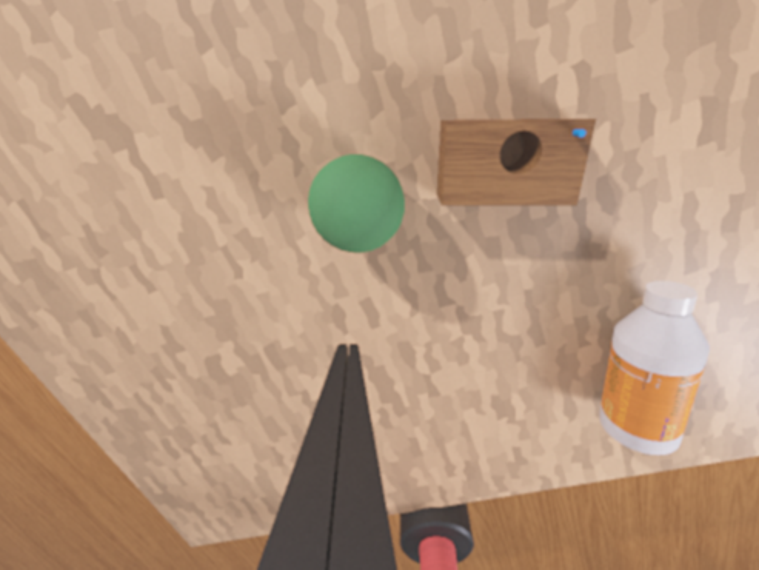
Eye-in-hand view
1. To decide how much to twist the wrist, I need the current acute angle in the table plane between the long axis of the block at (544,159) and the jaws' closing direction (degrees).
Approx. 1 degree.
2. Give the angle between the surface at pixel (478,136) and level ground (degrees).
Approx. 0 degrees.
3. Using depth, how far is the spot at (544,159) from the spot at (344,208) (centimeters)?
Approx. 13 centimetres.
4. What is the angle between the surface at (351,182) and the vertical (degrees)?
Approx. 52 degrees.
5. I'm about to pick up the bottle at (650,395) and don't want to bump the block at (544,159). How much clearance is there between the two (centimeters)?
Approx. 10 centimetres.
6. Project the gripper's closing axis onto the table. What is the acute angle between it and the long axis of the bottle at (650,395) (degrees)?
Approx. 83 degrees.
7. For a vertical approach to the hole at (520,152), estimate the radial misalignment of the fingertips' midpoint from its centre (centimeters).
Approx. 11 centimetres.
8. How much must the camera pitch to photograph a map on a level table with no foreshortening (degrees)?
Approx. 26 degrees.
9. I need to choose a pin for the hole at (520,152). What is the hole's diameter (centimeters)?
Approx. 3 centimetres.
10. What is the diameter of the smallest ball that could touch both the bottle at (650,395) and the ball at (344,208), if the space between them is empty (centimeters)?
Approx. 19 centimetres.
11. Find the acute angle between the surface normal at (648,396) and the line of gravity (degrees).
Approx. 33 degrees.
